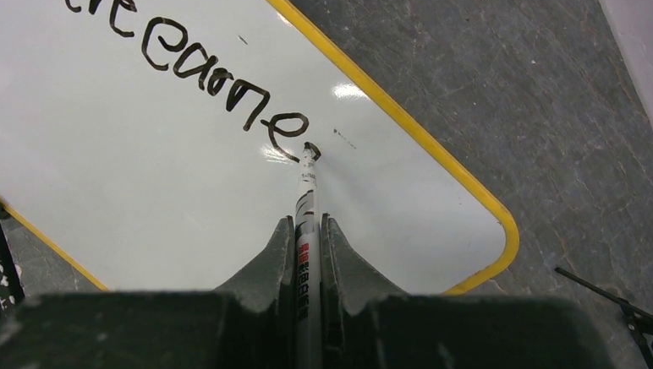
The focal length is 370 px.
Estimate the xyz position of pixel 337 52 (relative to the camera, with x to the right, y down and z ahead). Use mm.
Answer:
(5, -61, 169)

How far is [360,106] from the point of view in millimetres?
175

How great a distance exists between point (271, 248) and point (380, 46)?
0.349m

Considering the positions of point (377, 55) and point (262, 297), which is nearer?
point (262, 297)

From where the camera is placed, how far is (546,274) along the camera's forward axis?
1.353 feet

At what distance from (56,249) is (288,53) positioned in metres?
0.270

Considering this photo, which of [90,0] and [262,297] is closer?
[262,297]

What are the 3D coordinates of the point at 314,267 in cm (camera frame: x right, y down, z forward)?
(-0.3, 2.2, 9.6)

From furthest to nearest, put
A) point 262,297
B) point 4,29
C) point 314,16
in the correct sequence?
1. point 314,16
2. point 4,29
3. point 262,297

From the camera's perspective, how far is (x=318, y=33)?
0.167m

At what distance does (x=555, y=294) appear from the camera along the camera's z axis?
1.350ft

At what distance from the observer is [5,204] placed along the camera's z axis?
29.2cm

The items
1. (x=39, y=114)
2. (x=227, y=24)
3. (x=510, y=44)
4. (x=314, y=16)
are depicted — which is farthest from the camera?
(x=510, y=44)

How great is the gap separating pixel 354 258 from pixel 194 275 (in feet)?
0.643

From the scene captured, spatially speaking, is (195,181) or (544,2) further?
(544,2)

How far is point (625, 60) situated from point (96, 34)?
1.885ft

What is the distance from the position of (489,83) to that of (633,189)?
222 mm

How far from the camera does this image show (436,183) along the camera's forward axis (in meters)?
0.181

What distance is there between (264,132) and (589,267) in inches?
16.72

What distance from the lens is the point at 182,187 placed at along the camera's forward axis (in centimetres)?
22.7

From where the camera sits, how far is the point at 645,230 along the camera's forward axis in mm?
446

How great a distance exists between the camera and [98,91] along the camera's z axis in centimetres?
21.5

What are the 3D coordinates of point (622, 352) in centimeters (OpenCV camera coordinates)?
(33.2, 19.0, 41.9)
